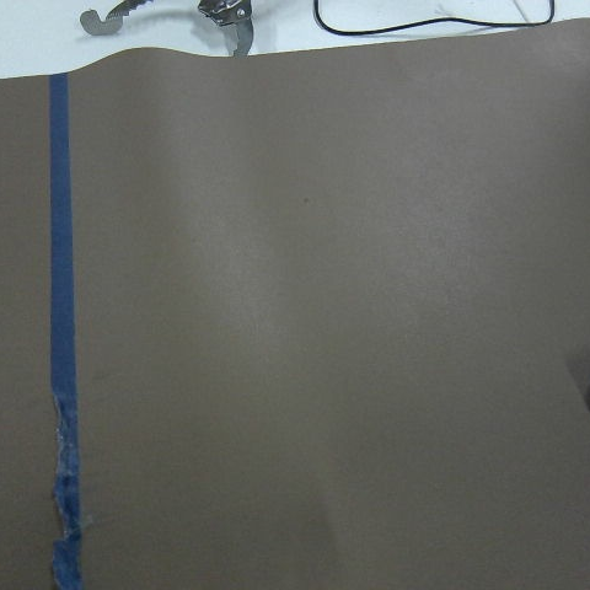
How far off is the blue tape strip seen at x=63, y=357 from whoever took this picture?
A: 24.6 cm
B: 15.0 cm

A

